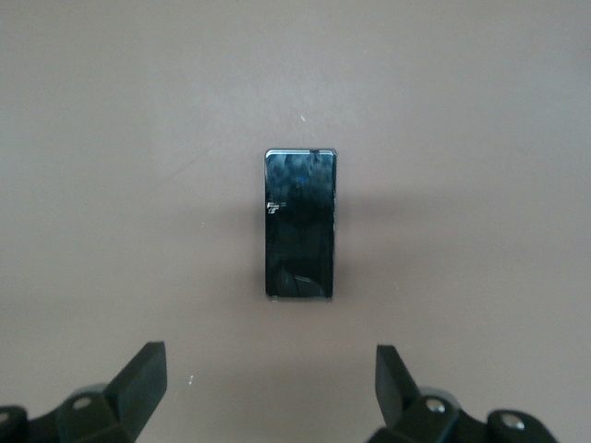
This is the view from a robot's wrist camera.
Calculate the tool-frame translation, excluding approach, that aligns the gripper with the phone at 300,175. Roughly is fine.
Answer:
Right: 2 cm / up: 8 cm.
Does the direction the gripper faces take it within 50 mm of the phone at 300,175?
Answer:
Nope.
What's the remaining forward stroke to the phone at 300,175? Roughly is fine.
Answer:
About 19 cm.
